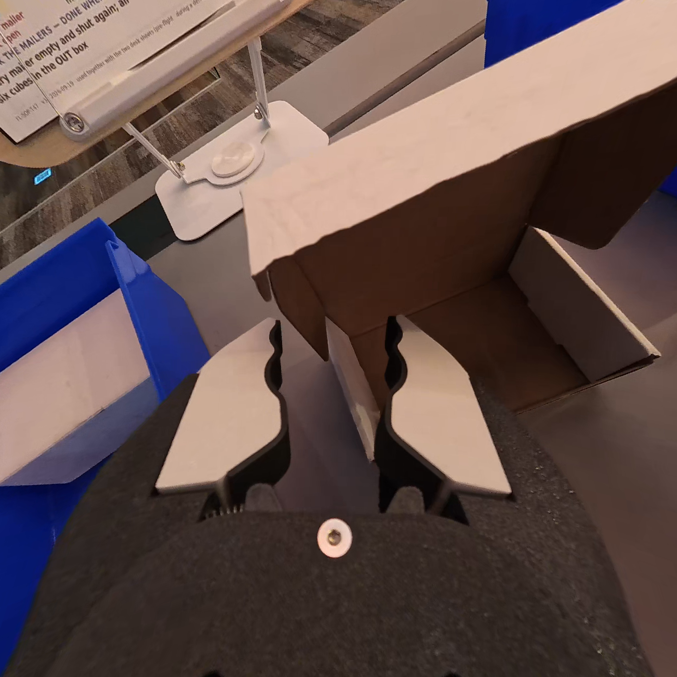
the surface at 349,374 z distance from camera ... 0.185 m
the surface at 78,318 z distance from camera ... 0.255 m
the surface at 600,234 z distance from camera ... 0.142 m
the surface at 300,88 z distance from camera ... 0.419 m
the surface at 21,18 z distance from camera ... 0.189 m
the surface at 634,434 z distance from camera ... 0.174 m
